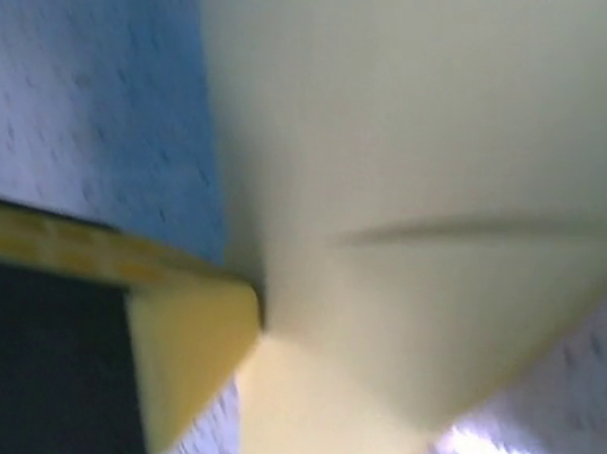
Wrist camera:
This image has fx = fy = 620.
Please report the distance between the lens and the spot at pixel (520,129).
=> Approximately 95 mm.
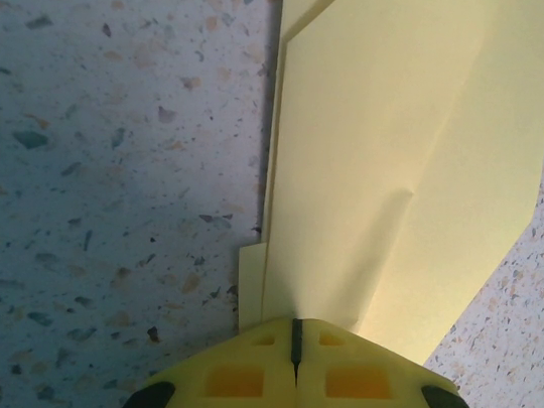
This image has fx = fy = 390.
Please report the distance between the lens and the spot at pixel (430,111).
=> Approximately 98 mm.
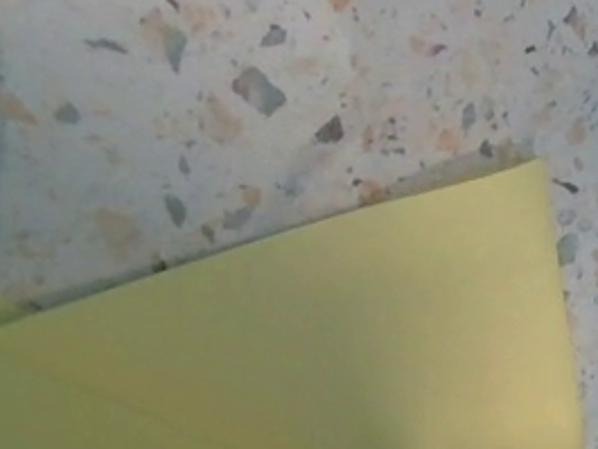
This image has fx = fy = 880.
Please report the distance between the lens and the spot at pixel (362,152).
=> Approximately 84 mm.
